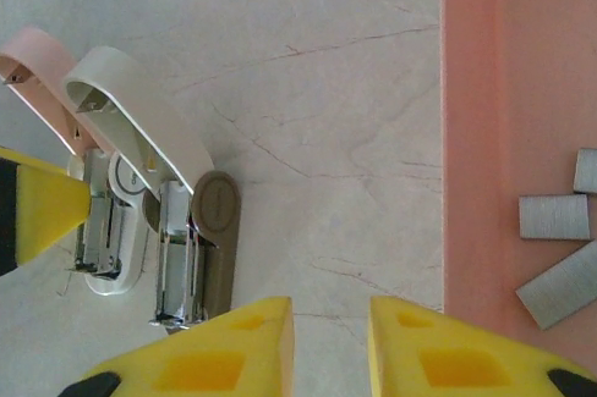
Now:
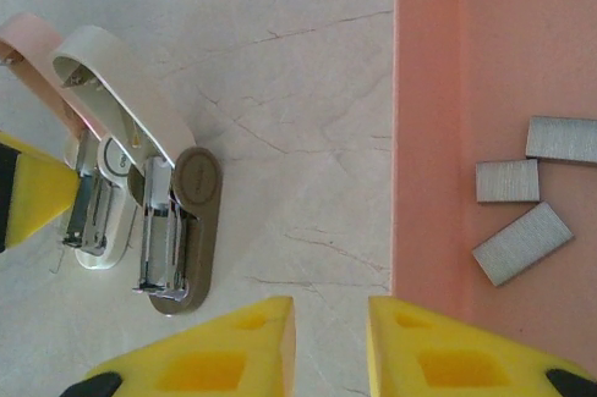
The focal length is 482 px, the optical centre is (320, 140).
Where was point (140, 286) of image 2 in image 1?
[156, 318]
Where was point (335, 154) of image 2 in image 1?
[363, 180]
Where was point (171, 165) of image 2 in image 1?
[189, 191]
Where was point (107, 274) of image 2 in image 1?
[119, 300]
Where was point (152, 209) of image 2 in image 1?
[168, 235]
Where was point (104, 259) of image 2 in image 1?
[117, 285]
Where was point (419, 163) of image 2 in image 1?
[466, 202]
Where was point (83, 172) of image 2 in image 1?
[94, 192]
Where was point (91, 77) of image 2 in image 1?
[105, 101]
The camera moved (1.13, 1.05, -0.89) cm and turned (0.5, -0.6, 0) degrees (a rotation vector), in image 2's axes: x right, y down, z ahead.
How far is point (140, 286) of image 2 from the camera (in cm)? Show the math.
Match in image 1: (156, 318)
Lens distortion: small
Corrected for the turn = (156, 318) rotated by (-0.5, 0.6, 0) degrees = (161, 322)
Disparity in y = 322 - 286 = 36 px
Pixels from centre = 322 - 140 = 182 px
Depth = (focal length · move down - pixels from centre · move ahead) / disparity = (482 · 1.05 - 182 · (-0.89)) / 36 = (506.1 - (-161.98)) / 36 = 668.08 / 36 = 18.6 cm
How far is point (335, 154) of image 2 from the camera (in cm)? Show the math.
Match in image 1: (363, 180)
Lens distortion: small
Corrected for the turn = (363, 180) rotated by (-0.5, 0.6, 0) degrees = (368, 184)
Disparity in x = 368 - 335 = 33 px
Pixels from centre = 368 - 320 = 48 px
Depth = (focal length · move right - pixels from centre · move ahead) / disparity = (482 · 1.13 - 48 · (-0.89)) / 33 = (544.66 - (-42.72)) / 33 = 587.38 / 33 = 17.8 cm
